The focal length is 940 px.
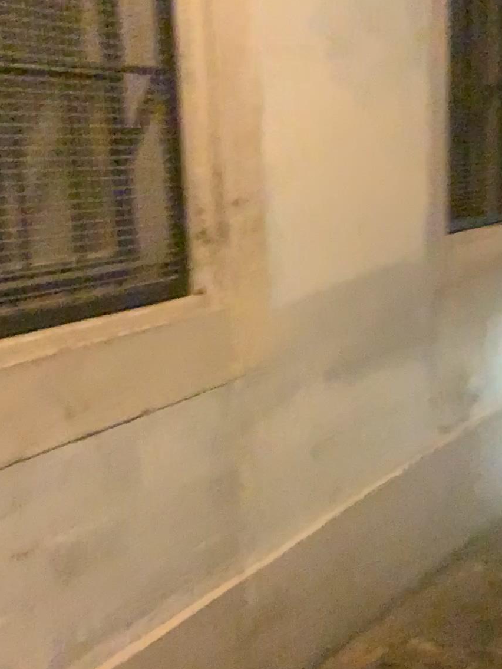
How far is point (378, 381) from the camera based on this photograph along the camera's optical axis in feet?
8.82

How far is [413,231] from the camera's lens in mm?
2848

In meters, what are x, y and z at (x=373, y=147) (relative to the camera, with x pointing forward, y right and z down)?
(2.57, 0.34, -0.51)

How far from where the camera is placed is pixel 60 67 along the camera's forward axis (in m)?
1.67

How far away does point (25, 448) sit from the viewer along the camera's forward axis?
5.00 feet

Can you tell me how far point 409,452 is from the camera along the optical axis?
9.52 ft

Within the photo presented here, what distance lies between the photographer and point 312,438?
2374 mm

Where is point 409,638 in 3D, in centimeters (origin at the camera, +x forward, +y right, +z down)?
(258, 44, 84)

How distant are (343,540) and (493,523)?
1240mm

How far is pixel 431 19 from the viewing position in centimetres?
285

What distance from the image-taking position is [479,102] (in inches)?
137

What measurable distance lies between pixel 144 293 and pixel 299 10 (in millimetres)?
797

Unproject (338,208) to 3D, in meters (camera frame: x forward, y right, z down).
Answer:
(2.41, 0.22, -0.32)

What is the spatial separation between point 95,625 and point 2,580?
27 centimetres

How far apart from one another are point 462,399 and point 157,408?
1.73m

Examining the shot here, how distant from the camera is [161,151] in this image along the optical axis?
191 cm
